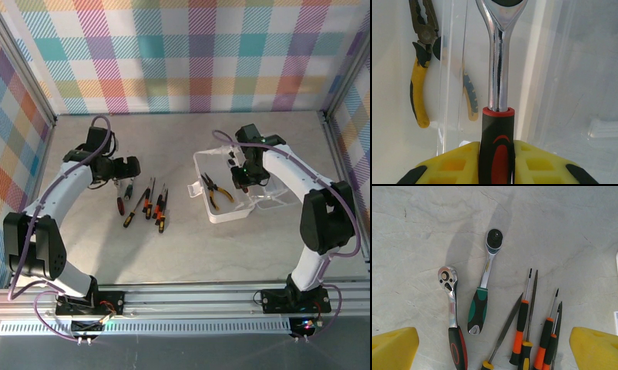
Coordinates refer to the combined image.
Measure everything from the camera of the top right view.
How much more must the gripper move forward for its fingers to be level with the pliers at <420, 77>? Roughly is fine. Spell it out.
nine centimetres
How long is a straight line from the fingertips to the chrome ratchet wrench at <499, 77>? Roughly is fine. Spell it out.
five centimetres
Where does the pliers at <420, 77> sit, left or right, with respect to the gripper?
left
